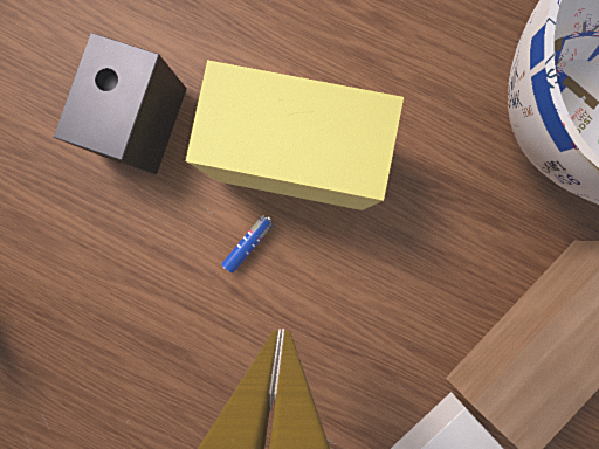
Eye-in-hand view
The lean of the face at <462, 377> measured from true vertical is 0°.
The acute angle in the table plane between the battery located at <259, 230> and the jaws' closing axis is 51°.
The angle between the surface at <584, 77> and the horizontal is 0°.
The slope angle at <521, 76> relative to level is 76°.
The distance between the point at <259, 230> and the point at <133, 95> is 10.9 cm.
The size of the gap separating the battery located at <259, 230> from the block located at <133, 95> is 7.7 cm.
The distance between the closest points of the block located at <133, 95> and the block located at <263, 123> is 3.8 cm.
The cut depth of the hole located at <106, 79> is 0.8 cm.
